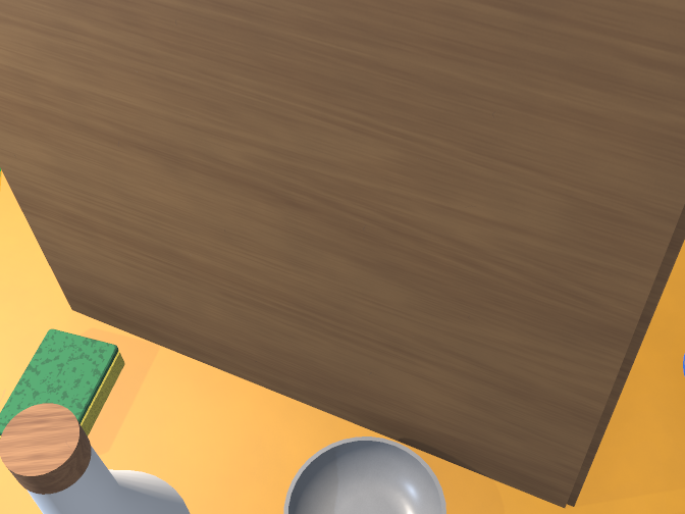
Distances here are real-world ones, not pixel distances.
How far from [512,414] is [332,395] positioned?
14.5cm

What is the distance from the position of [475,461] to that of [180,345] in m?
0.239

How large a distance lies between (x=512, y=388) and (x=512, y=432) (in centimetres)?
5.5

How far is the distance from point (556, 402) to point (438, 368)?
7.4 cm

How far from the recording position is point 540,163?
1.282ft

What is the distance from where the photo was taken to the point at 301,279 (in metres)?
0.554

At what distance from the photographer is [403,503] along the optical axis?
636mm

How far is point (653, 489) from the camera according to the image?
638 mm

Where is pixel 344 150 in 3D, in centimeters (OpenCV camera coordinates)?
(0.1, -5.1, 44.2)

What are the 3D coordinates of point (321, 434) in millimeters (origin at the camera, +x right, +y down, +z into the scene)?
(-15, 130, 674)

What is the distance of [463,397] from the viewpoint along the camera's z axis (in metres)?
0.576

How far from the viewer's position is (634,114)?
34.9cm

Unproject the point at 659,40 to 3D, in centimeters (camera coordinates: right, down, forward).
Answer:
(11.1, -7.6, 32.0)

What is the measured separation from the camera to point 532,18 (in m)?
0.336

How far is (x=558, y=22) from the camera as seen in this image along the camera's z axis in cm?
33.3

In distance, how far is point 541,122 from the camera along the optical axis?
373 millimetres

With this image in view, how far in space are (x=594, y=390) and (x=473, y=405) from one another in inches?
3.74
